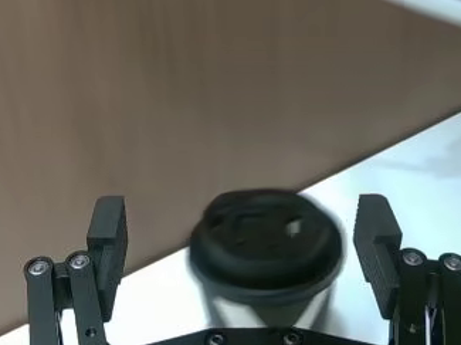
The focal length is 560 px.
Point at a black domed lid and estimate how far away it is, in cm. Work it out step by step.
Pixel: (265, 246)
Edges: (189, 246), (341, 246)
Span in the image = 341 − 189 = 152 px
Actual span ≈ 8.3 cm
Depth = focal length × actual span / span in the image = 560 × 8.3 / 152 = 30.6 cm
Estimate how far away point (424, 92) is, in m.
0.63
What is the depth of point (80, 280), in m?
0.15
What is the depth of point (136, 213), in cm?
44.1
